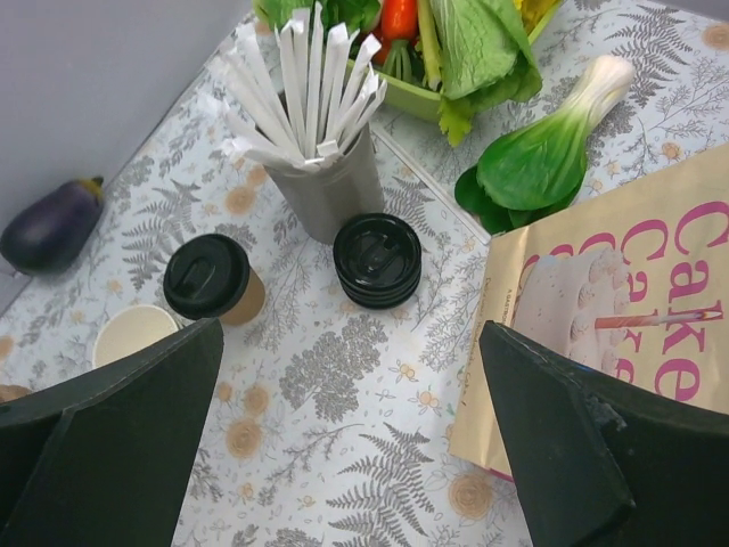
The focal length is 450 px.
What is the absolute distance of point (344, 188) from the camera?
16.66 inches

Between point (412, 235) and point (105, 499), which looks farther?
point (412, 235)

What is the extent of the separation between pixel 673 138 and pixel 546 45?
197 mm

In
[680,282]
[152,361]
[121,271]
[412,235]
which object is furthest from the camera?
[121,271]

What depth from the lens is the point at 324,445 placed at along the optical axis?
1.511 feet

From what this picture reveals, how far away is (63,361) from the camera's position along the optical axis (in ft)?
1.772

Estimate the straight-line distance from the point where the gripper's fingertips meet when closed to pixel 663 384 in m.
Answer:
0.167

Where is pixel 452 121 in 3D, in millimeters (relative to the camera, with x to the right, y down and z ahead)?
(103, -165, 472)

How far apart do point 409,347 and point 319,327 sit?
0.102m

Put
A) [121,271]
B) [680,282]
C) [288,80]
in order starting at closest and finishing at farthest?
[680,282]
[288,80]
[121,271]

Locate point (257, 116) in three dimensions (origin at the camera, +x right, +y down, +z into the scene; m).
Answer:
(-0.089, -0.146, 0.405)

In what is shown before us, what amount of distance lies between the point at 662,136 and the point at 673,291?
38.4 centimetres

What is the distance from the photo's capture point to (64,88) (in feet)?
1.721

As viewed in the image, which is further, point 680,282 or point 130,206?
point 130,206

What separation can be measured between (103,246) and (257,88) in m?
0.333

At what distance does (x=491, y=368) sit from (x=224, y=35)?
0.709 metres

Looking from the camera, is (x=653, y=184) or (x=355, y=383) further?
(x=355, y=383)

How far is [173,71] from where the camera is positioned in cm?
63.3

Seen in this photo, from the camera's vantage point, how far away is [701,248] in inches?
8.66

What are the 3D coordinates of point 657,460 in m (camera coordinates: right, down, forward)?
(0.044, 0.027, 0.065)

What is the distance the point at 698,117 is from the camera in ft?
1.668

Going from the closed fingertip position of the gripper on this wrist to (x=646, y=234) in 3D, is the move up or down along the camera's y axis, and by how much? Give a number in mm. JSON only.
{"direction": "up", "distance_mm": 43}

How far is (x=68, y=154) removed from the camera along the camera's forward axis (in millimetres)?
567

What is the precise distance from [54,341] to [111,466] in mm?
574

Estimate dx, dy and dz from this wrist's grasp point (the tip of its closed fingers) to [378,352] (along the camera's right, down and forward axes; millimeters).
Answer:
(26, 63, 333)

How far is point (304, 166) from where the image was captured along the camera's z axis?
0.351 m

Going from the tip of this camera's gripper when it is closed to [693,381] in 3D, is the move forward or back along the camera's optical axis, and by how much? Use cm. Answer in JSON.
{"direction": "forward", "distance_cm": 5.2}
